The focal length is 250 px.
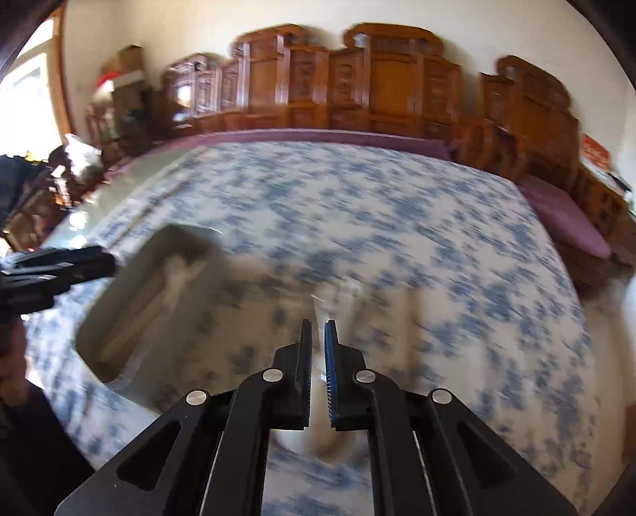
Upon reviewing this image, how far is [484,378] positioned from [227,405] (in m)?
0.229

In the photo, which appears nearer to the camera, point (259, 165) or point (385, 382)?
point (385, 382)

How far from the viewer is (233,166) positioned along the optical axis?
1.764ft

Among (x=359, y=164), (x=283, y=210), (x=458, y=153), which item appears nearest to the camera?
(x=283, y=210)

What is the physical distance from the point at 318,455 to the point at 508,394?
189mm

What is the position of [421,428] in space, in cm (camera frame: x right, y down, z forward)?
(3.5, 5.3, 6.3)

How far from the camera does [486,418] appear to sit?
0.150 meters

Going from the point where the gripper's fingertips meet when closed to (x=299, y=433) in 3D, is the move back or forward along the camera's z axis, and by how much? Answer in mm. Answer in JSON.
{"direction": "forward", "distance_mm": 21}

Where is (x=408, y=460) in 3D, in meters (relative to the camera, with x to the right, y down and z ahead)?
(0.022, 0.047, 0.043)

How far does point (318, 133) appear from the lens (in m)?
1.078

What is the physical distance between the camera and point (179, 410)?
5.8 cm

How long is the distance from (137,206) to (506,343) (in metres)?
0.714

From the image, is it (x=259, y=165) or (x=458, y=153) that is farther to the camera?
(x=458, y=153)

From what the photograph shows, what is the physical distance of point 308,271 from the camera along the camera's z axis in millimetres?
287

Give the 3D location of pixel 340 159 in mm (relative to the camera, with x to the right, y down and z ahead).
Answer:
(55, -250, 525)

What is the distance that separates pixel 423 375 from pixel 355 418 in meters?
0.159

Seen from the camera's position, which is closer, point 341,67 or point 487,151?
point 487,151

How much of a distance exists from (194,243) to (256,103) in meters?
1.296

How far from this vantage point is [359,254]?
0.304 meters

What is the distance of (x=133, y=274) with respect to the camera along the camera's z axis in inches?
9.77

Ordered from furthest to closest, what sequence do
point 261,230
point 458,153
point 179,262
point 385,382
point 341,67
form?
point 341,67, point 458,153, point 261,230, point 179,262, point 385,382

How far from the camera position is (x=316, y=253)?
0.308m

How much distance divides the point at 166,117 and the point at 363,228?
6.380ft

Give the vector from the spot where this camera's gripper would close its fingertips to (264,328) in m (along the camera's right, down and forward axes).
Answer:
(-0.052, 0.024, 0.106)

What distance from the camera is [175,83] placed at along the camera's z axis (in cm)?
119.5

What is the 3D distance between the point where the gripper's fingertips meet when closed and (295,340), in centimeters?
10.3

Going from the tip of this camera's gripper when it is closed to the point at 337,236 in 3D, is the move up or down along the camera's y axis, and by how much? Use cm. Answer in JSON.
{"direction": "up", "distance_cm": 7.9}
